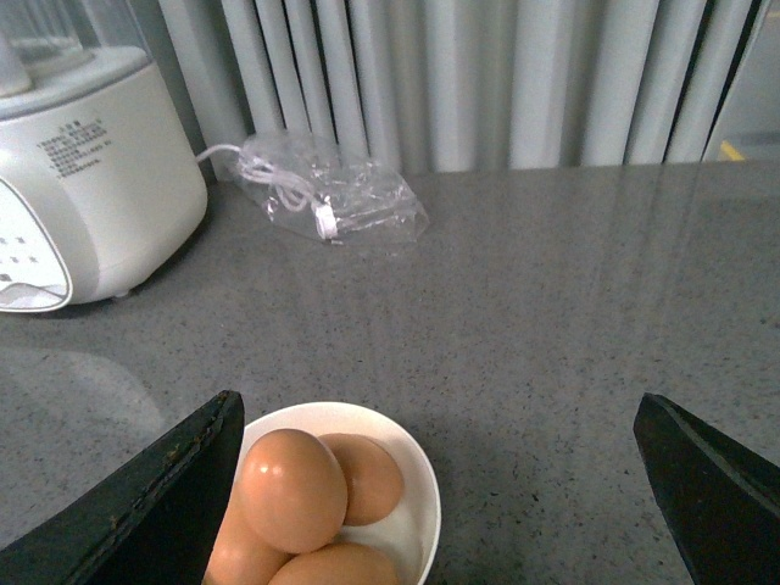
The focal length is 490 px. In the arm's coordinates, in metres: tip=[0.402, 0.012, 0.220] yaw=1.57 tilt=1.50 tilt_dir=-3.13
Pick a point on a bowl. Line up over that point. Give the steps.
Bowl: pixel (422, 486)
Going straight down, the gripper lands: below the picture
Offset right in the picture ≈ -0.009 m
Offset up in the picture ≈ 0.065 m
Picture right, in the arm's axes = (cos(yaw), sin(yaw)) = (cos(1.57), sin(1.57)) = (0.001, 1.000)
Picture up, in the arm's axes = (-sin(yaw), cos(yaw)) = (-1.000, 0.001)
Move = offset right × picture right + offset up × picture up = -0.009 × (0.001, 1.000) + 0.065 × (-1.000, 0.001) = (-0.065, -0.009) m
Target = tip + move = (0.402, 0.012) + (-0.065, -0.009) = (0.337, 0.003) m
Distance to move = √((-0.065)² + (-0.009)²) = 0.066 m
Lined up before the move (within 0.02 m)? 0.066 ≥ 0.02, so no
